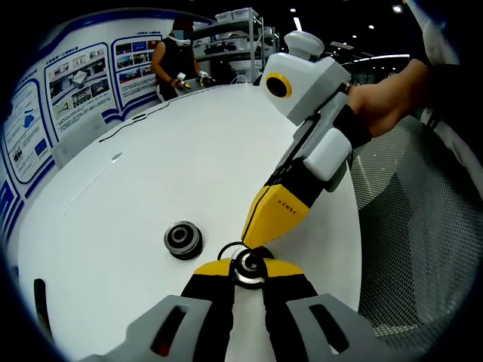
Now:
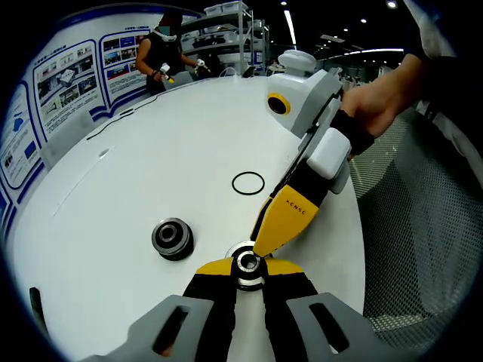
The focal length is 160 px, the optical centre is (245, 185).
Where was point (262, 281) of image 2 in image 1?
[262, 280]
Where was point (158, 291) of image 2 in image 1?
[166, 286]
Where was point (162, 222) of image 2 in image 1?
[174, 224]
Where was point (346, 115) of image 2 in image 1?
moved
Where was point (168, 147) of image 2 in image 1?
[181, 154]
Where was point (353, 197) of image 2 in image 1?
[354, 204]
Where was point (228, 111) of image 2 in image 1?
[238, 119]
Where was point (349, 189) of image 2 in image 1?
[350, 196]
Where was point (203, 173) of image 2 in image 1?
[213, 179]
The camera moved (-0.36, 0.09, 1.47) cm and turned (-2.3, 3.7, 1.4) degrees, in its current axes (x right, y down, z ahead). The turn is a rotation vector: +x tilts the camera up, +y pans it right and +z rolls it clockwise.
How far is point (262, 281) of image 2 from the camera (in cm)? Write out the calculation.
In image 1: (262, 280)
Lens distortion: too large to triangulate
Depth: about 10.5 cm
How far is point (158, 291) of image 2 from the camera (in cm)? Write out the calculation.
In image 1: (166, 286)
Lens distortion: too large to triangulate
Depth: about 11.1 cm
